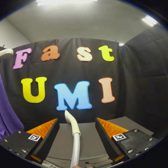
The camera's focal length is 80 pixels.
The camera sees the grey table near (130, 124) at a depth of 30.1 centimetres.
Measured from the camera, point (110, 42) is 87.9 centimetres away.
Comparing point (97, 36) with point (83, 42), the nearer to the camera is point (83, 42).
